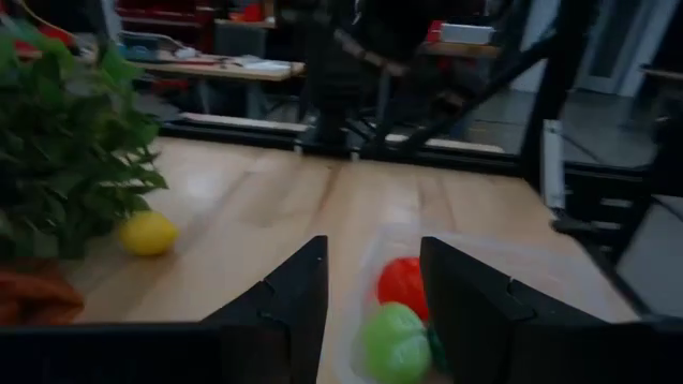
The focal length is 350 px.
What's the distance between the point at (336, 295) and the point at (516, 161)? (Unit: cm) I get 48.3cm.
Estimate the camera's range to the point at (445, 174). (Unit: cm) Its depth is about 62.0cm.
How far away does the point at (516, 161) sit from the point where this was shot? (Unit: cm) Somewhere near 64.2cm.
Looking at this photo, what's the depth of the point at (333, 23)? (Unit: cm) Roughly 27.7cm.
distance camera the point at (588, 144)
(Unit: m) It's 3.195m away.
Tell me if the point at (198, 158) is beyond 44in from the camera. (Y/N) N
